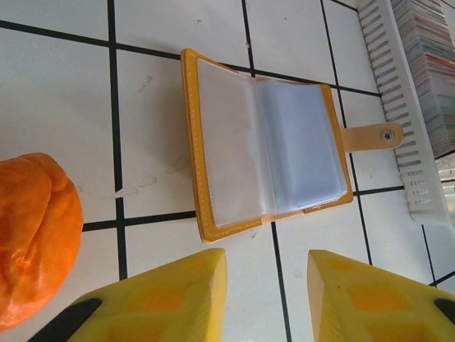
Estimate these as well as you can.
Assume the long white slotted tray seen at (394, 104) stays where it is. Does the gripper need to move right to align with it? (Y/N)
Y

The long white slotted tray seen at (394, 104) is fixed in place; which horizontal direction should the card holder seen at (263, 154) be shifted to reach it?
right

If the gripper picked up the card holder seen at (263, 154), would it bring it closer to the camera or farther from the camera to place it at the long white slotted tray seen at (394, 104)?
farther

